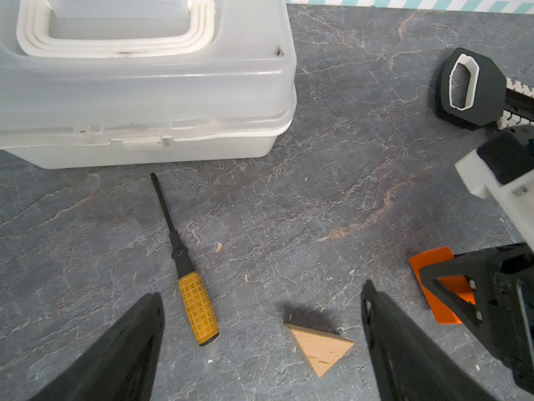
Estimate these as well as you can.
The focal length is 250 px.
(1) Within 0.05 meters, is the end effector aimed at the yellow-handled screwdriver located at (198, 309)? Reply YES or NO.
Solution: NO.
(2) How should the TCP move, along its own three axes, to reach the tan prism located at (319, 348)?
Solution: In the end effector's frame, the offset from the fingertips to the tan prism located at (319, 348) is 0.050 meters right, 0.134 meters down and 0.063 meters forward.
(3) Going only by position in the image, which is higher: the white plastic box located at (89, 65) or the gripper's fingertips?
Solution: The white plastic box located at (89, 65) is higher in the image.
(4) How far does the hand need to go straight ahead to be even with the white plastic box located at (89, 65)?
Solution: 0.111 meters from the fingertips.
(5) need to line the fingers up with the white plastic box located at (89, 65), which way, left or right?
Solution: Left.
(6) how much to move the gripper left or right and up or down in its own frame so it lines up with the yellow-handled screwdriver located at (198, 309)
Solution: The gripper should go 0.053 meters left and 0.112 meters down.
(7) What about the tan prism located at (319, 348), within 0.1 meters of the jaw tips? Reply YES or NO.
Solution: NO.
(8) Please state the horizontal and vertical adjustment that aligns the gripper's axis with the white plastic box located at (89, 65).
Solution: In the gripper frame, pointing the fingers straight at the white plastic box located at (89, 65) calls for a shift of 0.110 meters left and 0.070 meters up.
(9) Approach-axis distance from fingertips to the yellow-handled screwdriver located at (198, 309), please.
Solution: Something like 0.081 meters.
